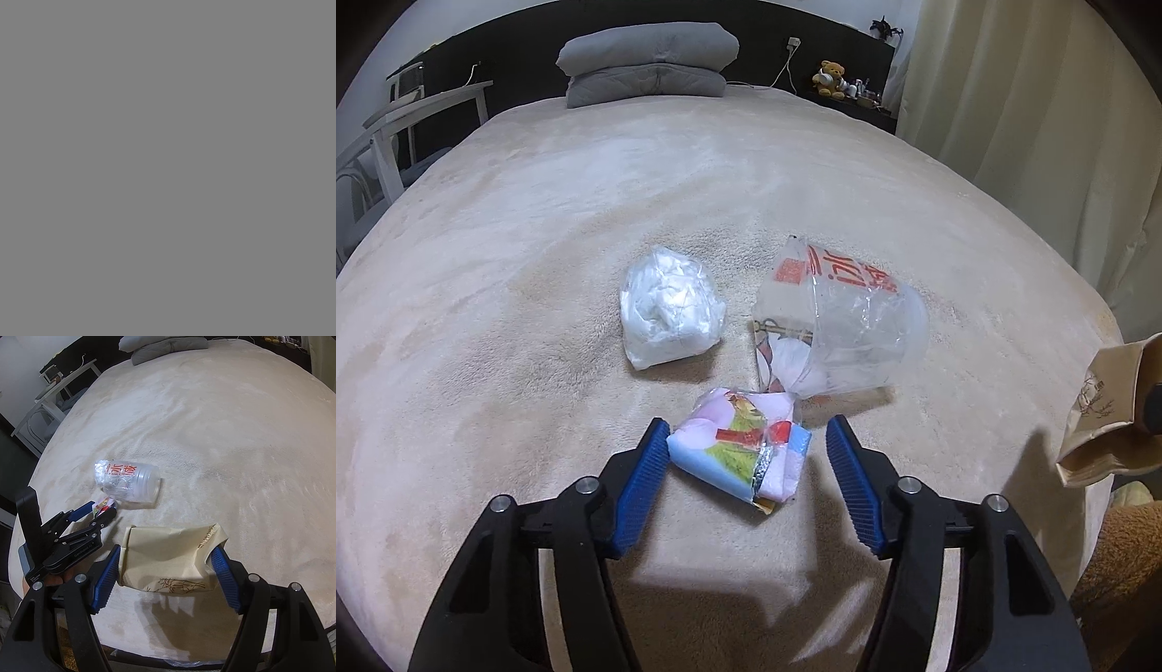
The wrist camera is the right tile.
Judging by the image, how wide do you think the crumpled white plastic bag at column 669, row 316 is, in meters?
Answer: about 0.047 meters
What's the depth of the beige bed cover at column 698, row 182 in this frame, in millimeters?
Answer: about 286 millimeters
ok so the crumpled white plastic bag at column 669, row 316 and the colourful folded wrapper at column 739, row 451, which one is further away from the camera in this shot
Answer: the crumpled white plastic bag
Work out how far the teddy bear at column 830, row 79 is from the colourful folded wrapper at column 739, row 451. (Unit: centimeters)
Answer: about 202.4 centimeters
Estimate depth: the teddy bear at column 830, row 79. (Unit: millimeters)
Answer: about 1311 millimeters
